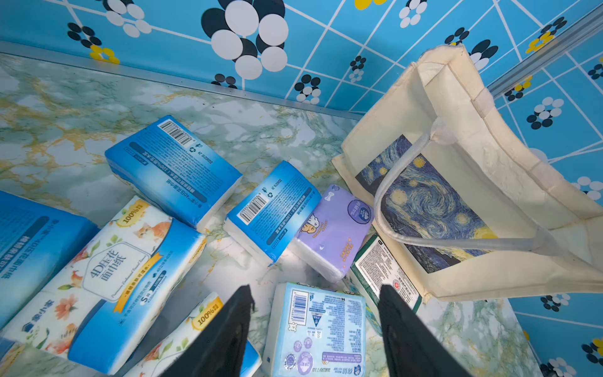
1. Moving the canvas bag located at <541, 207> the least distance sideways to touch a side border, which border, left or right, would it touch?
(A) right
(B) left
(A)
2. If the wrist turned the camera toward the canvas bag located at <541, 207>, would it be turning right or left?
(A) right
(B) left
(A)
